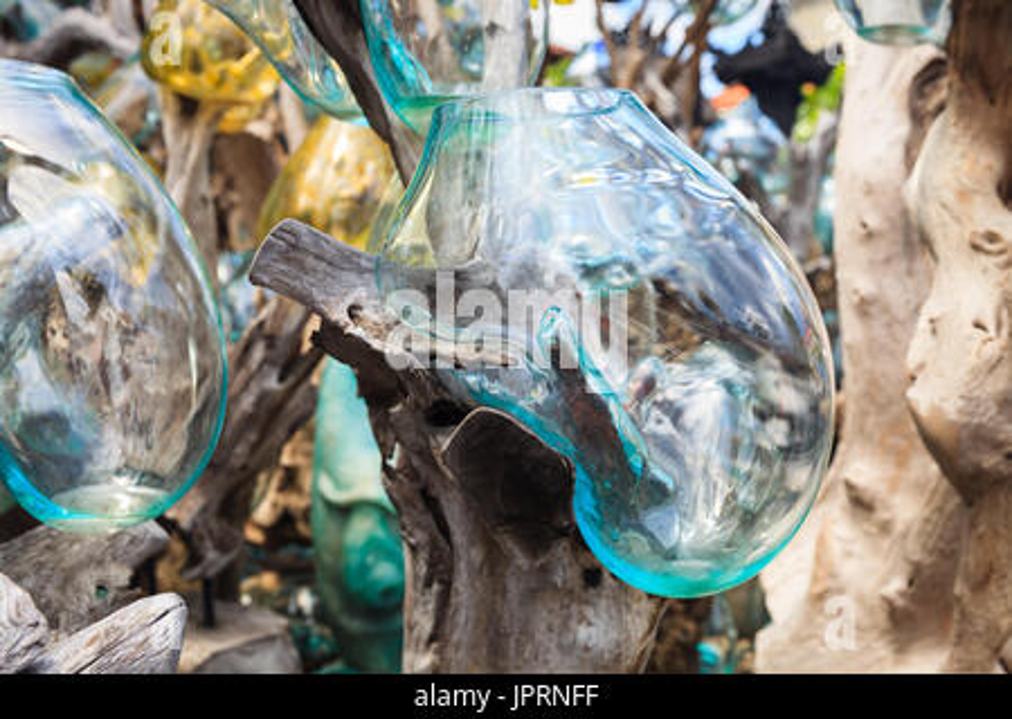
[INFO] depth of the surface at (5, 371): 75.6 cm
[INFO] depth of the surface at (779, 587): 157.4 cm
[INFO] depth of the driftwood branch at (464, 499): 91.4 cm
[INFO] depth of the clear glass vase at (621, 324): 73.9 cm
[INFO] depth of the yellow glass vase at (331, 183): 119.0 cm
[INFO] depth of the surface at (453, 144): 77.7 cm
